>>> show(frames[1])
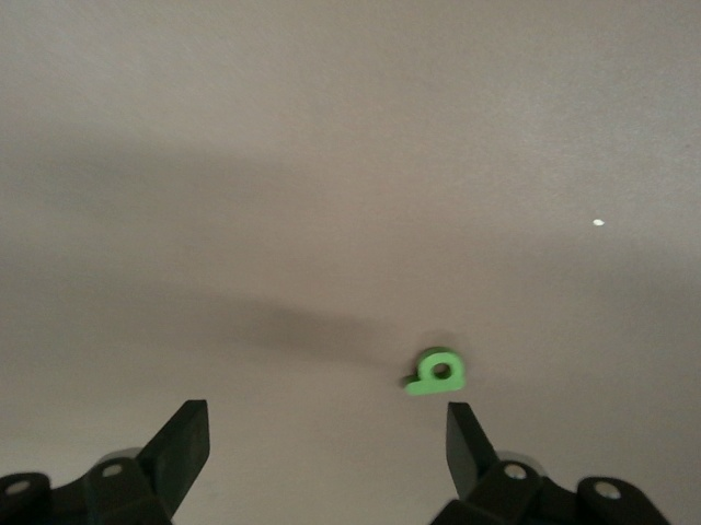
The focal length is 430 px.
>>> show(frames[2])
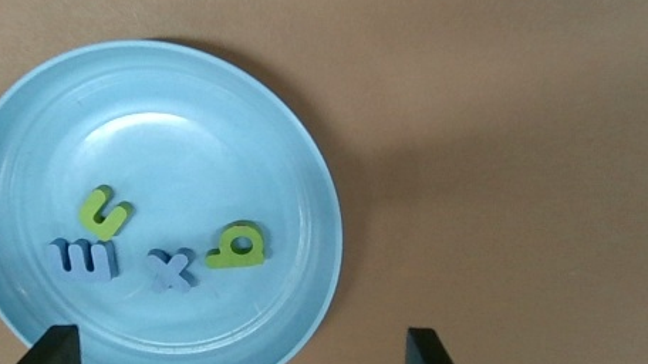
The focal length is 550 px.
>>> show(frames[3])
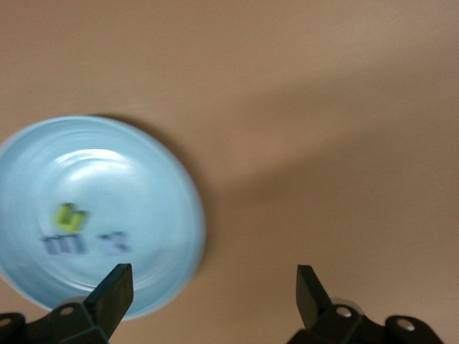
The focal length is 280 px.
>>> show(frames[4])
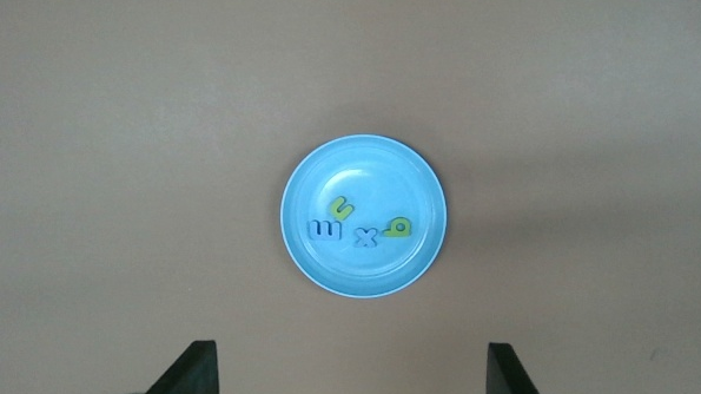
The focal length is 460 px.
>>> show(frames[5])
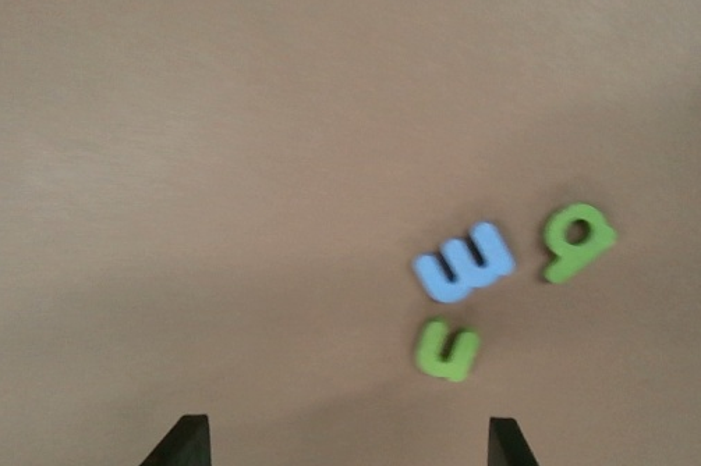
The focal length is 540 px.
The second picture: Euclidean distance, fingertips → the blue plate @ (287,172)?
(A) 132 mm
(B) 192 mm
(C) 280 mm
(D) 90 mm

A

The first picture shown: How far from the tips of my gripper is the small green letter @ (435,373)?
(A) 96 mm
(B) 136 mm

A

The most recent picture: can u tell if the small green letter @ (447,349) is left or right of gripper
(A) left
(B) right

B

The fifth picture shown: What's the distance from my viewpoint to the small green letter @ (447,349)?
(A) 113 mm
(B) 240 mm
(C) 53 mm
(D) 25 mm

B

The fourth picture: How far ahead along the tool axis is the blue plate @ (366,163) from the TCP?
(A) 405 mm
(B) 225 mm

A

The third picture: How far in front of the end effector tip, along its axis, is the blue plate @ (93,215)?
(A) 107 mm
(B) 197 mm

A

